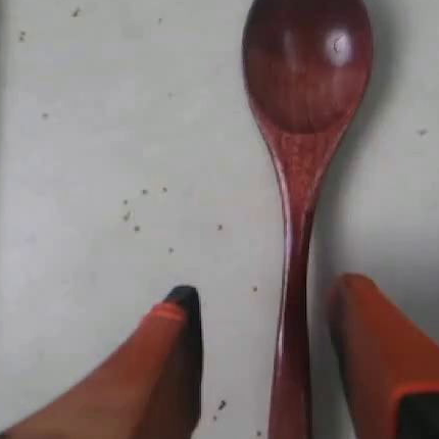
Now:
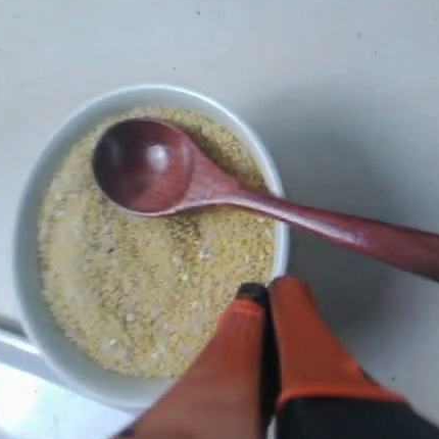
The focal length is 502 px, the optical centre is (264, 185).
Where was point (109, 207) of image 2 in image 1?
out of view
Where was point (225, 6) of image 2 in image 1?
out of view
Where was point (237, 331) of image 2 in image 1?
on the gripper
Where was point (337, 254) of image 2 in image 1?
out of view
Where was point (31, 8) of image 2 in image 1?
out of view
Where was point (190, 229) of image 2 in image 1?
out of view
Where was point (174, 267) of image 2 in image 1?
out of view
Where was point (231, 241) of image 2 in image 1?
out of view
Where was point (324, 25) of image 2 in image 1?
out of view
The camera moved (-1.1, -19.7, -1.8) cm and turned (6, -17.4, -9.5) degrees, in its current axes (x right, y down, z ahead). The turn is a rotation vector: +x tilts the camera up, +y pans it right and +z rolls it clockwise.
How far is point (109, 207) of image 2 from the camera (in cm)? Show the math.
In image 1: out of view, so can't triangulate
Depth: about 21.3 cm
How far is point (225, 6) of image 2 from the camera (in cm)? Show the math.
In image 1: out of view, so can't triangulate
Depth: about 25.8 cm
